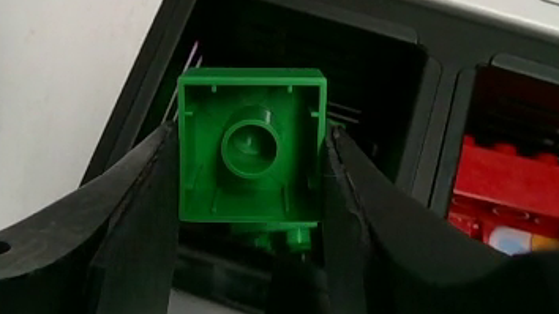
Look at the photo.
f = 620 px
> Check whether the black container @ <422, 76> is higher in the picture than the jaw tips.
yes
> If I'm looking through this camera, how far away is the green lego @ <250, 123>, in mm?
134
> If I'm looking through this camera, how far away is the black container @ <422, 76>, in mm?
191
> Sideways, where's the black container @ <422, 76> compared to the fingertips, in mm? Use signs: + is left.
-50
